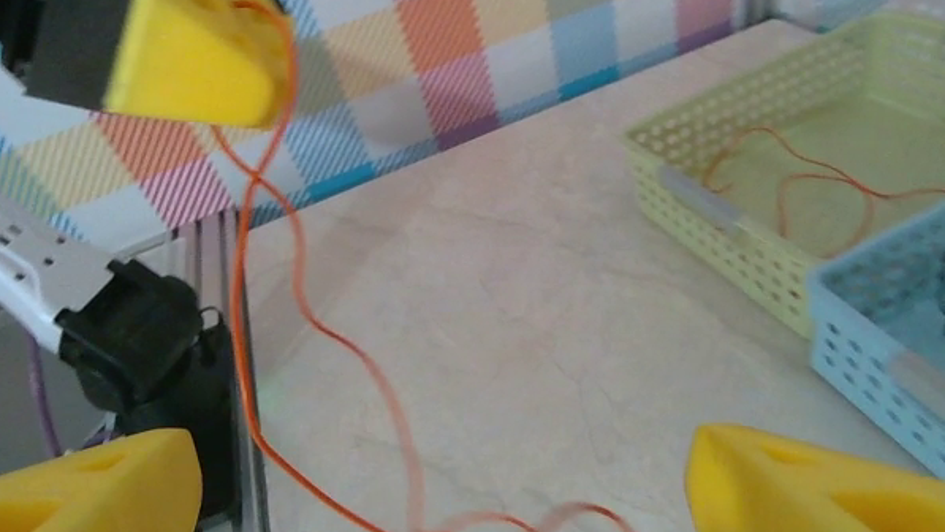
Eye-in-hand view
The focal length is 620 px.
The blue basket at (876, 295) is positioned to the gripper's right.
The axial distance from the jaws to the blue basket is 26 cm.
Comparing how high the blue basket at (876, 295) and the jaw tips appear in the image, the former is higher.
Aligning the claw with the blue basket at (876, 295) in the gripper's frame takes 28 cm right and 14 cm down.
